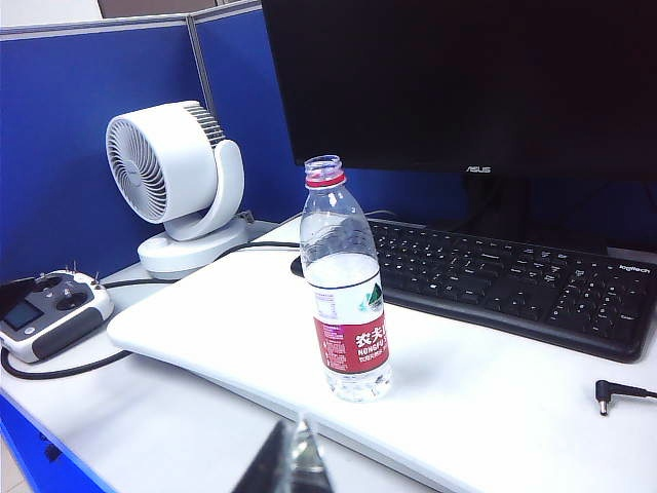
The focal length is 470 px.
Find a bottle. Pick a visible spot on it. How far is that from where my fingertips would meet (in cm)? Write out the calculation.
Where the fingertips would meet: at (290, 426), depth ≈ 9.6 cm
Bottle: at (344, 298), depth ≈ 37.5 cm
Ahead = object depth - fingertip depth = 37.5 - 9.6 = 27.9 cm
Right of the fingertips ≈ 1.7 cm
Down from the fingertips ≈ 0.6 cm
Straight-line distance = sqrt(ahead^2 + right^2 + down^2) = sqrt(27.9^2 + 1.7^2 + 0.6^2) = 28.0 cm
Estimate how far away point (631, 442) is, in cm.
35.6
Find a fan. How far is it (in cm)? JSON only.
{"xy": [180, 185], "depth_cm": 78.5}
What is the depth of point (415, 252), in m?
0.634
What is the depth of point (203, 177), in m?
0.812
